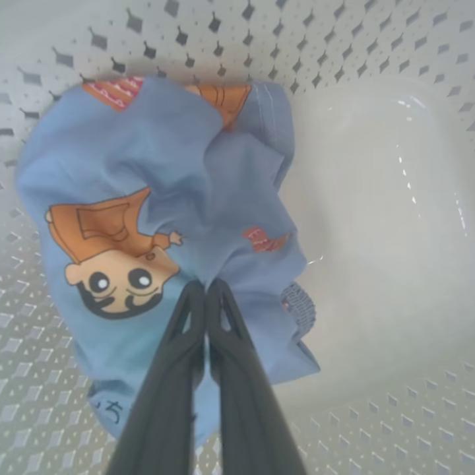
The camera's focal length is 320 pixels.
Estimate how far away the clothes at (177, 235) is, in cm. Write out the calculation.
Actual size ≈ 9.3 cm
Edge pixels: (47, 277), (281, 202)
Size in the image = √((281 − 47)² + (277 − 202)²) = 246 px
Depth = focal length × actual size ÷ size in the image = 320 × 9.3 ÷ 246 = 12.1 cm
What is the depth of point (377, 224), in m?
0.20
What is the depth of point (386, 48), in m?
0.16
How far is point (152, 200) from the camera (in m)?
0.11
